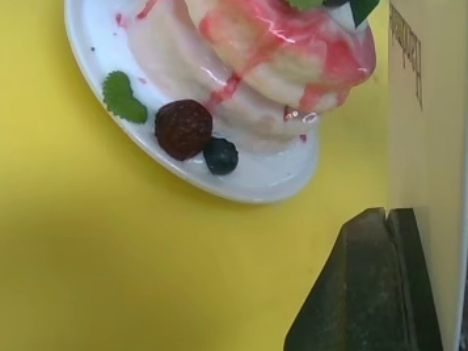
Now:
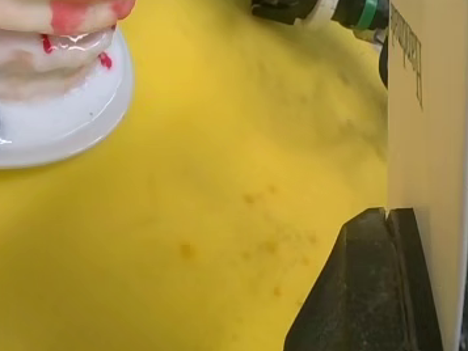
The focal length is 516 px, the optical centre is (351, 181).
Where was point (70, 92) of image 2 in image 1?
[278, 154]
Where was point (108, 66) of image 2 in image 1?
[303, 141]
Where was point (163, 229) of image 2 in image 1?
hidden
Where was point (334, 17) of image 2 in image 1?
out of view
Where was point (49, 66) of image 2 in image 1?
[281, 130]
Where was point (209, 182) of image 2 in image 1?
hidden
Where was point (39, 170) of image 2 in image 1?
[245, 208]
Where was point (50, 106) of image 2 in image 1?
[265, 161]
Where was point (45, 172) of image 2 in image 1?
[248, 210]
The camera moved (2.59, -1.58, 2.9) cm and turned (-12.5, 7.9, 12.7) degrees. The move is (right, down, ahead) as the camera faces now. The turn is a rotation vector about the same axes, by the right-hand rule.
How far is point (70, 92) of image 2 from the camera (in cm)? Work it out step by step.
In image 1: (278, 154)
Lens distortion: small
With the camera's turn undone = (278, 154) rotated by (12.5, -7.9, -12.7) degrees = (183, 62)
Shift in x = 183 - 70 = 113 px
Pixels from centre = 183 - 351 = -168 px
Depth = (focal length × move right - pixels from centre × move ahead) / shift = (516 × 2.59 - (-168) × 2.9) / 113 = (1336.44 - (-487.2)) / 113 = 1823.64 / 113 = 16.1 cm
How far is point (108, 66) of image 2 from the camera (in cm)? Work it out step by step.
In image 1: (303, 141)
Lens distortion: small
With the camera's turn undone = (303, 141) rotated by (12.5, -7.9, -12.7) degrees = (205, 43)
Shift in x = 205 - 108 = 97 px
Pixels from centre = 205 - 351 = -146 px
Depth = (focal length × move right - pixels from centre × move ahead) / shift = (516 × 2.59 - (-146) × 2.9) / 97 = (1336.44 - (-423.4)) / 97 = 1759.84 / 97 = 18.1 cm
